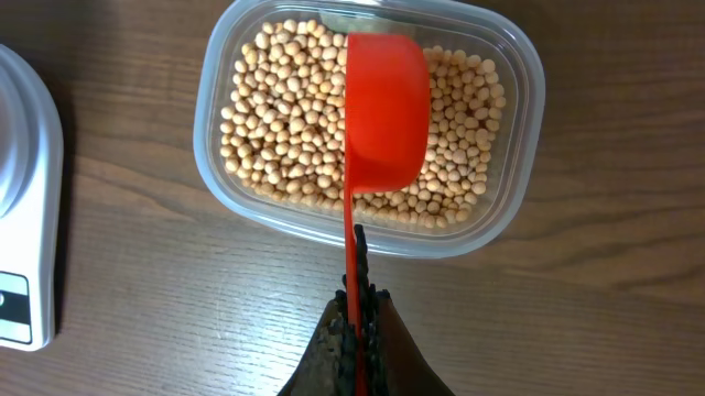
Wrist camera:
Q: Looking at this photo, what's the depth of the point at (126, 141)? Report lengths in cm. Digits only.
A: 26
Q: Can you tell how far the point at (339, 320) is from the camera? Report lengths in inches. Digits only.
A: 3
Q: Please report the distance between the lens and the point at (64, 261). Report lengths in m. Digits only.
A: 0.27
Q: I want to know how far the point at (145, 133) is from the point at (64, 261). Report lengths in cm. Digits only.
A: 12
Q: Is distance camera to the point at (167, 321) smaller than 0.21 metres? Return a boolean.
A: false
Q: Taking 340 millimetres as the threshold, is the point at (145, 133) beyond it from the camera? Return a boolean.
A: false
